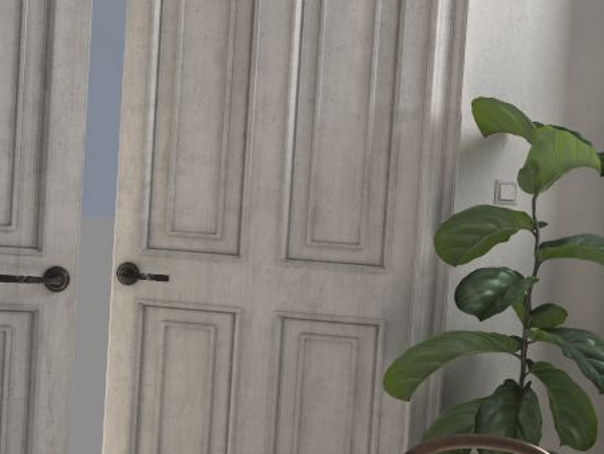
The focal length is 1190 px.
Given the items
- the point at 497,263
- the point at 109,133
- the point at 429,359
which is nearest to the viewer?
the point at 429,359

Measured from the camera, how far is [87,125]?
44289 millimetres

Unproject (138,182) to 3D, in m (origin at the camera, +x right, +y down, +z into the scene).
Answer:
(-0.56, -0.15, 4.06)

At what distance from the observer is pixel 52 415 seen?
3.68m

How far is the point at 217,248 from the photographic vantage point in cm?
403

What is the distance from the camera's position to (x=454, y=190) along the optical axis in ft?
12.5

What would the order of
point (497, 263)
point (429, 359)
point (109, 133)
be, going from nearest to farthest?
point (429, 359) < point (497, 263) < point (109, 133)

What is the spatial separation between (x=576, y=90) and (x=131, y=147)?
4.94 ft

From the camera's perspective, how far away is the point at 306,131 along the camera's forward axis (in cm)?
396

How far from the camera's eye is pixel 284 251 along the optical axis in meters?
3.97

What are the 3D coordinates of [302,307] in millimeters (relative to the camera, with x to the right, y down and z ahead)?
(0, 268, 3948)

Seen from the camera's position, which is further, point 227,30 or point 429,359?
point 227,30

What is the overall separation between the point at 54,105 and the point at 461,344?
1441 millimetres

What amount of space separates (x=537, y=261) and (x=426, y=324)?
50 centimetres

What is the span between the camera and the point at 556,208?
3.94 metres

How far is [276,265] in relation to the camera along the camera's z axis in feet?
13.0

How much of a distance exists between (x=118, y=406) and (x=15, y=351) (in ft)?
1.79

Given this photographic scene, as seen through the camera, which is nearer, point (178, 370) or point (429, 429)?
point (429, 429)

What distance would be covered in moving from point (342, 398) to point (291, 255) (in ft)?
1.66

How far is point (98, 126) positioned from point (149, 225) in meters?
41.0

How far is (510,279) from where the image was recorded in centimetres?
345

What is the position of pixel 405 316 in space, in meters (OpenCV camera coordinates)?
(0.34, 0.29, 3.87)

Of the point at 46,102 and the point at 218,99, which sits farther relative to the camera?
the point at 218,99
